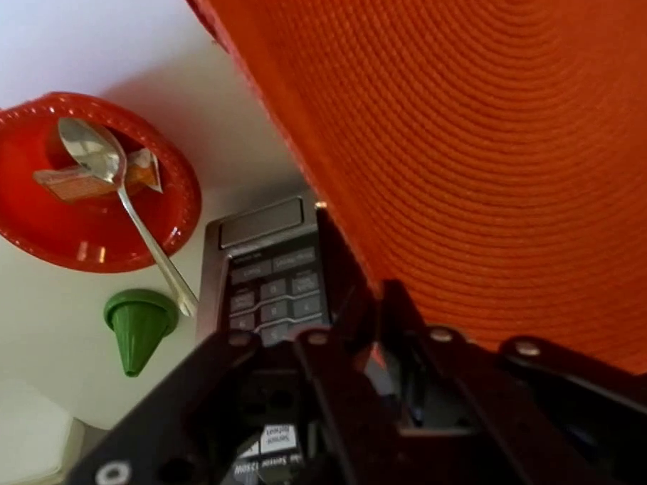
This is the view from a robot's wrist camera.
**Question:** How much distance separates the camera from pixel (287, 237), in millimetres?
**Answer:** 347 mm

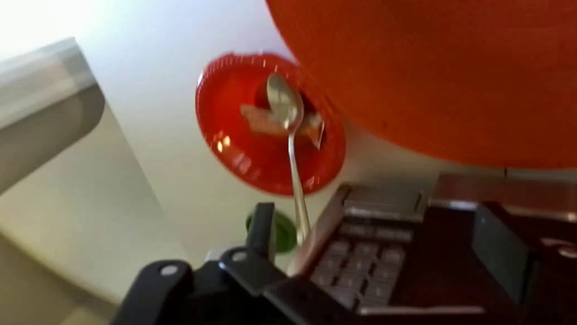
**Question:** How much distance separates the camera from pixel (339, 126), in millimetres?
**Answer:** 343 mm

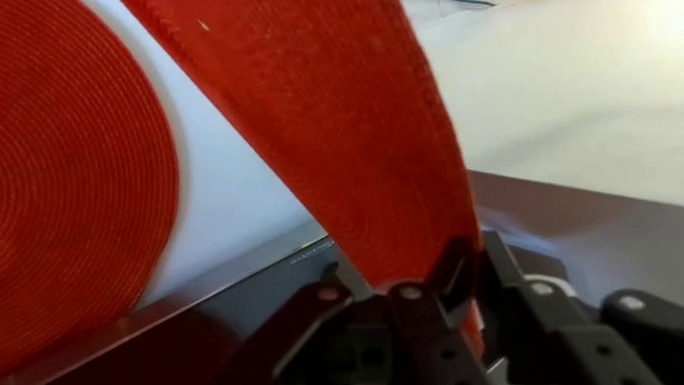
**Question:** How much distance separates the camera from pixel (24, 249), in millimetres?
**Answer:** 456 mm

